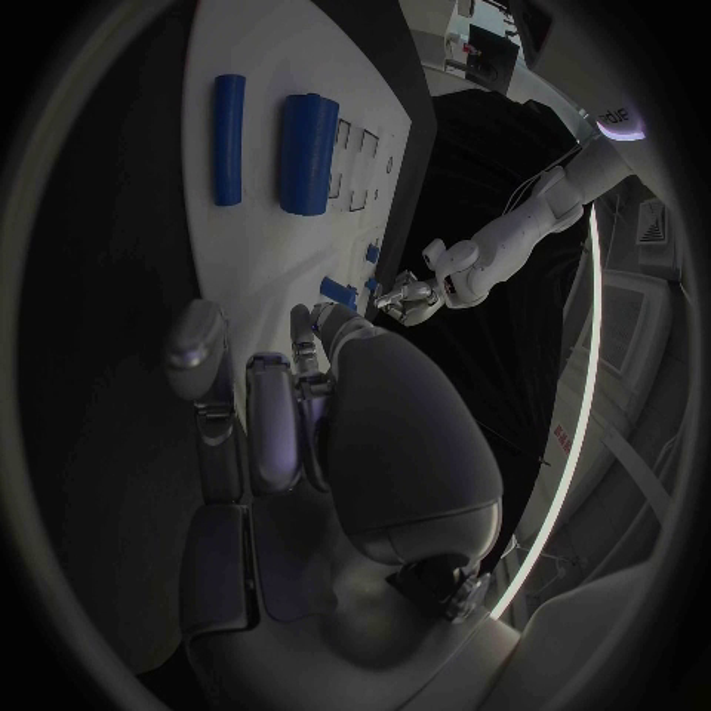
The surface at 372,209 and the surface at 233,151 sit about 23.5 cm from each other.
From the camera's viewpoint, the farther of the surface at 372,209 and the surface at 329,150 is the surface at 372,209.
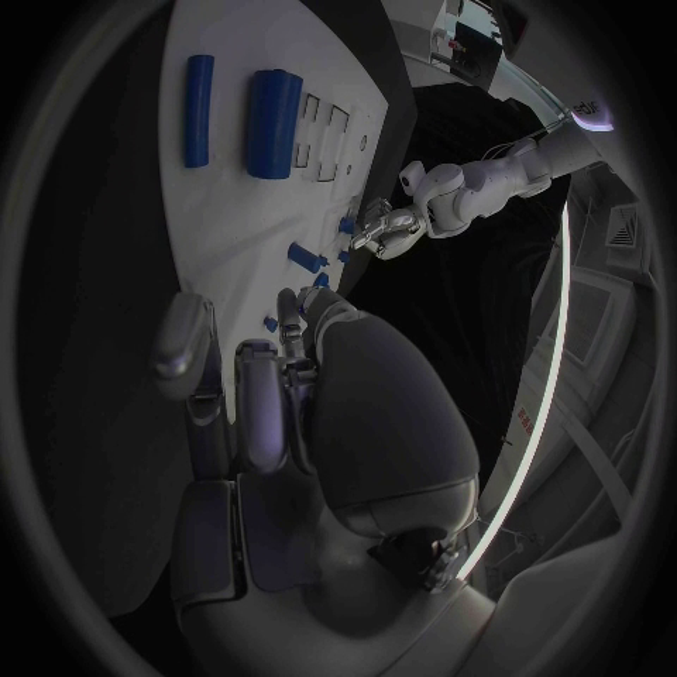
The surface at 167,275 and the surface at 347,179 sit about 26.0 cm from each other.
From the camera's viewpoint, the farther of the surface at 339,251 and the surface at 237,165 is the surface at 339,251.
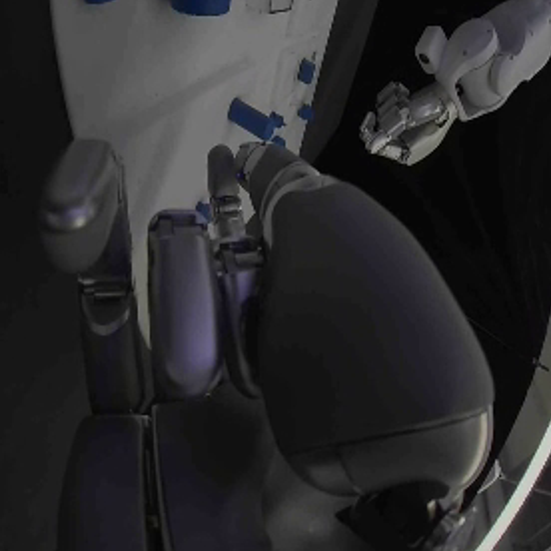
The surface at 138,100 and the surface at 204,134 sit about 5.8 cm from each other.
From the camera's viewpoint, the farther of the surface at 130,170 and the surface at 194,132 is the surface at 194,132.
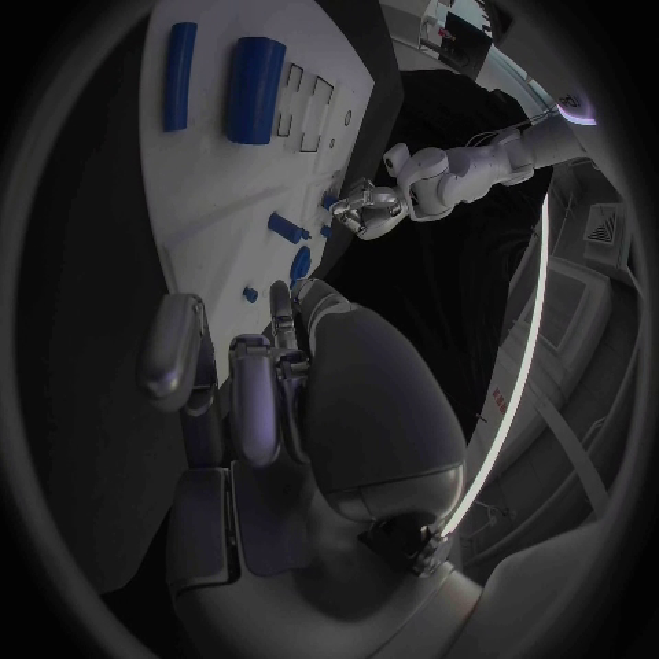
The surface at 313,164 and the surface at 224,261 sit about 17.2 cm from each other.
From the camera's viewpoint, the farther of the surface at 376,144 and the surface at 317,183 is the surface at 376,144.
